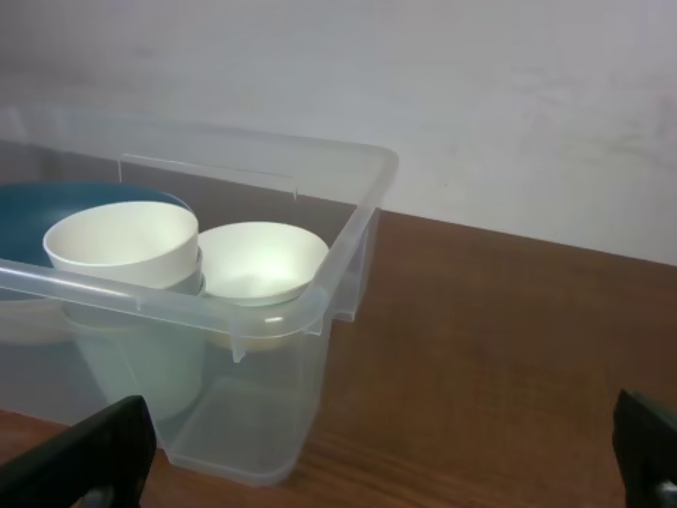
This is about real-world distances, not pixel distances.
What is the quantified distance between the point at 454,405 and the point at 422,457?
5.5 cm

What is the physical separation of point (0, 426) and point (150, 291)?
0.606ft

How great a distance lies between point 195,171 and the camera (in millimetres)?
479

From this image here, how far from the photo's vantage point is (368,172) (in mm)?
419

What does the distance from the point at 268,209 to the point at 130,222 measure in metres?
0.198

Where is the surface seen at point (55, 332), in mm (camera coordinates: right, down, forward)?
(-148, 41, 251)

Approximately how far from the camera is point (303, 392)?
258 millimetres

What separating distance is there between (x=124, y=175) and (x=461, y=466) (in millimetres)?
436

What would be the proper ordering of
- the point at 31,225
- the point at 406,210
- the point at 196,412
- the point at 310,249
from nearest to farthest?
the point at 196,412 < the point at 310,249 < the point at 31,225 < the point at 406,210

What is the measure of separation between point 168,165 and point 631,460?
1.583 feet

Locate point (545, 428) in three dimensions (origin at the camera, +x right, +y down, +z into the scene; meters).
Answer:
(0.146, 0.123, 0.312)

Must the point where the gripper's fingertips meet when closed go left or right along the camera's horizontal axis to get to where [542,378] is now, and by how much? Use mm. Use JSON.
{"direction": "right", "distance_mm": 157}

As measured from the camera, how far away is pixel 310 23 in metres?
0.569

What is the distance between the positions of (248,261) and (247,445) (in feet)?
0.579

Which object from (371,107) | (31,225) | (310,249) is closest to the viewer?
(310,249)

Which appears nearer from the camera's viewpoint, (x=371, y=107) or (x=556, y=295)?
(x=556, y=295)

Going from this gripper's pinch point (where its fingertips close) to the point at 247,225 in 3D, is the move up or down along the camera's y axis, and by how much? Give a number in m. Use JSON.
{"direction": "up", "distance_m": 0.060}

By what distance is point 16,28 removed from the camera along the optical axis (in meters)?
0.729

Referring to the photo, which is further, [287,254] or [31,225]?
[31,225]

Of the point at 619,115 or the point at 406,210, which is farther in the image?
the point at 406,210

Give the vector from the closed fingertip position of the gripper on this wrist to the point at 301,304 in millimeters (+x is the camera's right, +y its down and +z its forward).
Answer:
(-23, -12, 110)

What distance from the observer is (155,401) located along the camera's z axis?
10.09 inches

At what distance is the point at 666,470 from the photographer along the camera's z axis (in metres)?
0.069

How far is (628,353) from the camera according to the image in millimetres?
386

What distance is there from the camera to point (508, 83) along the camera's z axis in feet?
1.693

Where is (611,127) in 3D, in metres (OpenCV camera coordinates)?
(0.311, -0.144, 0.496)

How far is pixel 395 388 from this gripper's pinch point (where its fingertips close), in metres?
0.259
